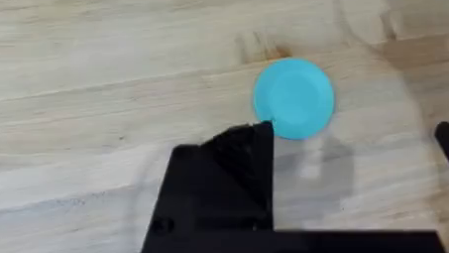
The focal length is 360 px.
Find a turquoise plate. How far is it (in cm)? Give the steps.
Pixel: (292, 99)
Edges: (253, 98), (334, 98)
Span in the image = 334 - 253 = 81 px
Real span: about 11.6 cm
Distance = focal length * real span / span in the image = 360 * 11.6 / 81 = 51.6 cm
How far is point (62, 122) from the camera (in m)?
0.476
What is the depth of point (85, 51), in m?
0.493
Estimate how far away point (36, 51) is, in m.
0.485
